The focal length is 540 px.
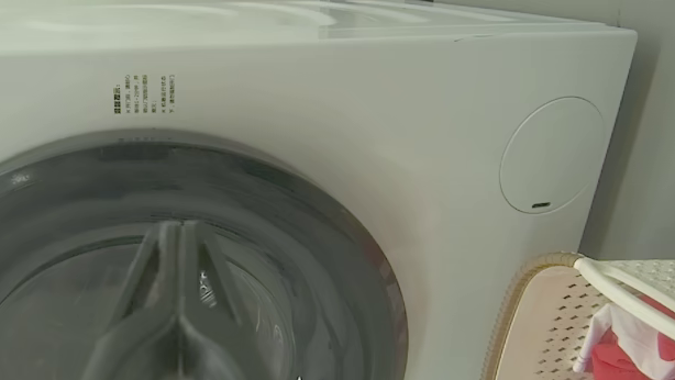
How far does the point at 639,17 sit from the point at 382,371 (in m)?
0.39

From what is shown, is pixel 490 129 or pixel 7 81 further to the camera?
pixel 490 129

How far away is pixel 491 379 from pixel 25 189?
449 mm

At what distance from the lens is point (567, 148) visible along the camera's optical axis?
534 mm

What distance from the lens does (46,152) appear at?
360mm

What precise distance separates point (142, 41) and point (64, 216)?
15.0 cm

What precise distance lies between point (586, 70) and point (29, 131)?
1.497 feet

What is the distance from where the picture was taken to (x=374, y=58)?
0.45 m

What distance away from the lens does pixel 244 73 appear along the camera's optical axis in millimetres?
417

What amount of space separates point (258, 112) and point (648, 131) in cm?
34.9

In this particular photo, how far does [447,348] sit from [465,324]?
0.03m

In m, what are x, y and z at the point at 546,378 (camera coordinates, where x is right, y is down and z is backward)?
(0.192, 0.177, -0.552)

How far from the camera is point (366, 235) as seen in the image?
0.47 m

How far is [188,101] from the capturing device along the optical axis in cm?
40.8

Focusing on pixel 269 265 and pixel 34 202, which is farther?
pixel 269 265

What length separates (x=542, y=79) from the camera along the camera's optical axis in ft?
1.65

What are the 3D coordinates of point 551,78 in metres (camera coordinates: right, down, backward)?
(0.171, -0.091, -0.504)

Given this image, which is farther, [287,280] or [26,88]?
[287,280]

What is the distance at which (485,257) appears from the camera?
0.55 meters

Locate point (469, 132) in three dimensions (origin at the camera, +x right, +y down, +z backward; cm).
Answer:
(10.7, -4.8, -49.6)

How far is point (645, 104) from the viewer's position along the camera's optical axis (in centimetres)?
55.1
